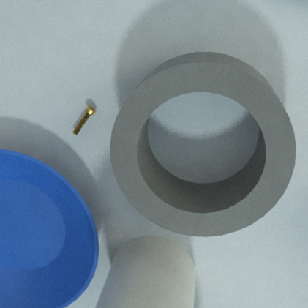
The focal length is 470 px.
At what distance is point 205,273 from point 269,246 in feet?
0.175

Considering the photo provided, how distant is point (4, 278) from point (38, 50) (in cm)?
18.7

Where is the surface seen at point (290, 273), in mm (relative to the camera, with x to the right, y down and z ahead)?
(101, 89, 349)

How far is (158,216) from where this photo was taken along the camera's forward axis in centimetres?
29.4

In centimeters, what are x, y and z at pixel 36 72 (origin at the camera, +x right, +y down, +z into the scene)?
(-8.2, -5.7, 32.3)

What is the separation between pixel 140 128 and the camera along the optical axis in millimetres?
277

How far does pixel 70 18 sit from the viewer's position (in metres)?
0.308

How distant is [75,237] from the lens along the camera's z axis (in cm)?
35.2

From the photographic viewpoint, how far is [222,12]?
295mm

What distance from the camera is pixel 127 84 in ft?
1.043

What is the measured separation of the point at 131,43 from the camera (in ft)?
1.012

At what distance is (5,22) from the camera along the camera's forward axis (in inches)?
12.37

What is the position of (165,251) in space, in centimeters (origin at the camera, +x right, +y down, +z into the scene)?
(0.8, 7.0, 33.5)

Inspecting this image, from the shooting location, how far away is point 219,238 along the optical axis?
0.347 metres
